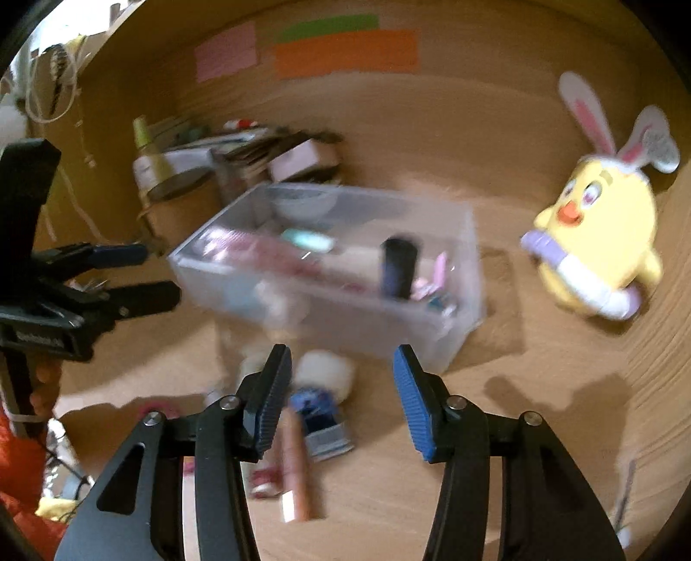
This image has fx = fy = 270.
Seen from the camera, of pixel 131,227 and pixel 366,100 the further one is pixel 131,227.
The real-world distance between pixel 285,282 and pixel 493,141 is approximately 30 cm.
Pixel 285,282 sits 18 cm from the camera.
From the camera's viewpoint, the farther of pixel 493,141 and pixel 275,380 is pixel 493,141.
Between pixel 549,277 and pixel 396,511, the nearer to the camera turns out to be pixel 396,511.
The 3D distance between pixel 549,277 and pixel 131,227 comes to 65 cm.
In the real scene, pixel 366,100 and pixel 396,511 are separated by 43 cm, point to point.
